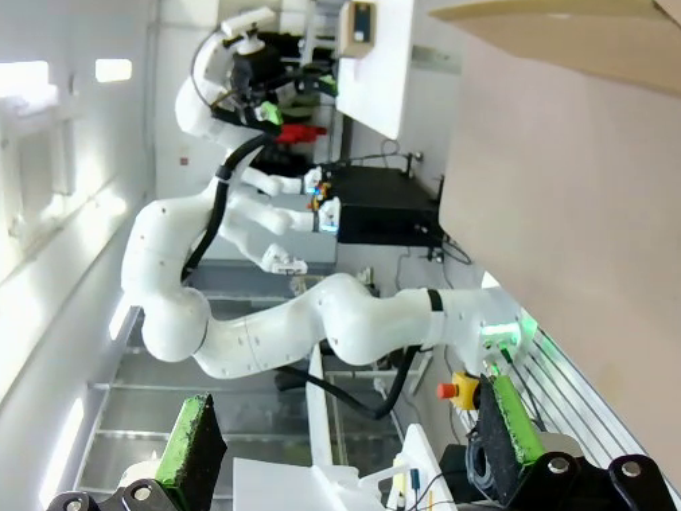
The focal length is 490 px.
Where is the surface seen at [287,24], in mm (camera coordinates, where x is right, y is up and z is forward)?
(-597, 2679, 5244)

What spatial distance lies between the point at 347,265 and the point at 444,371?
2190mm

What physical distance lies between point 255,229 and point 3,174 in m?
1.482

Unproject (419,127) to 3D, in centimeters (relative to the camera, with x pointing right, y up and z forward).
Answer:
(56.7, 92.7, 343.1)

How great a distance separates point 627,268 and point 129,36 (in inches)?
185.29

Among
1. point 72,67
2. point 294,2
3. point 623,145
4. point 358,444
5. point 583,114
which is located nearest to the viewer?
point 623,145

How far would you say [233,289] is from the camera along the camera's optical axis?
5.454 m

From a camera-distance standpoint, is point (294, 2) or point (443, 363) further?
point (294, 2)

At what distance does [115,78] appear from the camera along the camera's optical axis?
12.511 feet

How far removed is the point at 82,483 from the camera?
2.989 meters

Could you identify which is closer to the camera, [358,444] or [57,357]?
[57,357]

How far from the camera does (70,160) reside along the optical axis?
295.0 cm

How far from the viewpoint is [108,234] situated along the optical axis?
158.37 inches

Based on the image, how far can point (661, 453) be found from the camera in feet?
1.286

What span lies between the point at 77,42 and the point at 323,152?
3358 mm

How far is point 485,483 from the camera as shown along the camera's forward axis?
0.921m

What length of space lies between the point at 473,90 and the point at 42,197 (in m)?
2.780

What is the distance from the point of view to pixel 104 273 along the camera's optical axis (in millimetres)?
3989

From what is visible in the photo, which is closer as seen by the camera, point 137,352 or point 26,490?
point 26,490

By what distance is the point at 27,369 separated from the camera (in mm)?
2569

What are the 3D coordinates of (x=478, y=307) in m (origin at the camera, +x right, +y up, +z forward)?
(0.262, -0.096, 0.902)

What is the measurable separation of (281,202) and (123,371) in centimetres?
225.8

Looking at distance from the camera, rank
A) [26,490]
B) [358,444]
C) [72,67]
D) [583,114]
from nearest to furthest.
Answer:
[583,114] → [26,490] → [72,67] → [358,444]
